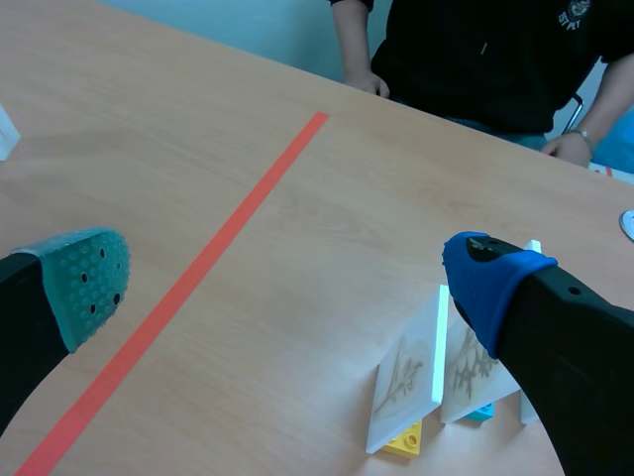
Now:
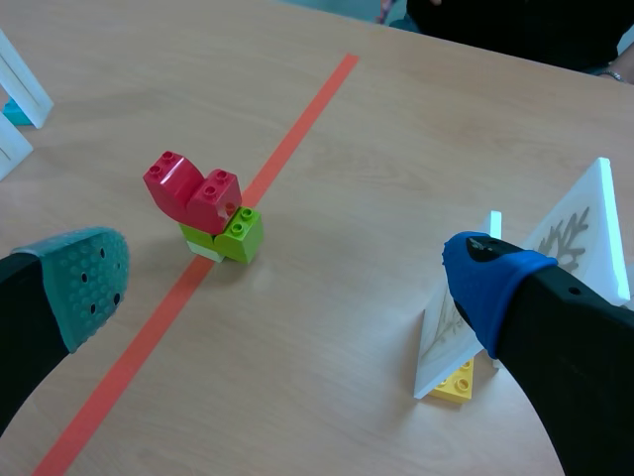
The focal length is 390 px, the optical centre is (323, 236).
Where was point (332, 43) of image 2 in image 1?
[303, 100]
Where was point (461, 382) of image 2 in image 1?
[410, 438]
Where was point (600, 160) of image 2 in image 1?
[532, 241]
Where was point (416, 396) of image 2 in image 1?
[368, 451]
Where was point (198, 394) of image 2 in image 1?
[151, 447]
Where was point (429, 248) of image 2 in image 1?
[385, 303]
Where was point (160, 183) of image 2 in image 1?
moved
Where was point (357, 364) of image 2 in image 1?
[312, 418]
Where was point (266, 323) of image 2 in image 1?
[226, 374]
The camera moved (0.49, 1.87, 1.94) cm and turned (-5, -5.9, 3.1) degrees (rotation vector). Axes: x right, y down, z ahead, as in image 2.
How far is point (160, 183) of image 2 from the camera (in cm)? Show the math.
Same point in image 1: it moved, so can't triangulate
Depth ≈ 27.3 cm
